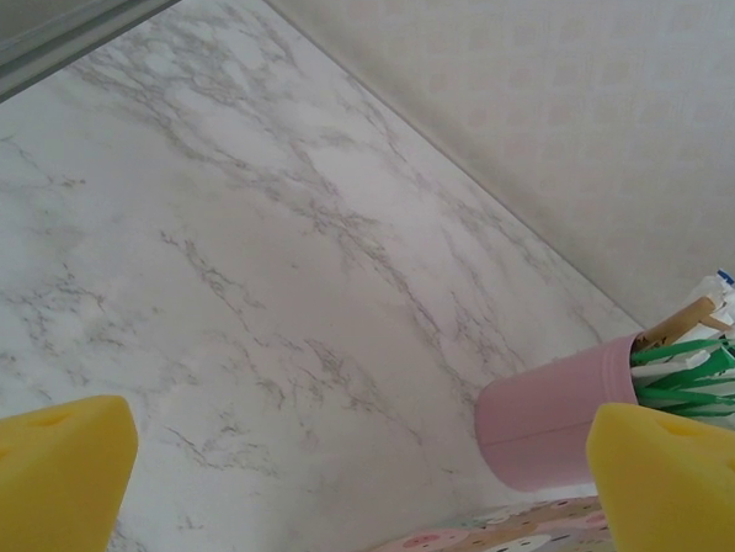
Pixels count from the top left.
### Measure how far the spot at pixel (432, 41) and the spot at pixel (287, 270) are from each other. Report lengths in m. Tell me briefly.
Best guess: 0.328 m.

### Checking: how far is the spot at pixel (272, 110) from my camera right now? Report lengths in m. Tell me briefly.
Approximately 0.481 m.

### Depth reading at the spot at pixel (289, 35)? Report lengths in m. Answer in a sentence.
The depth is 0.547 m.

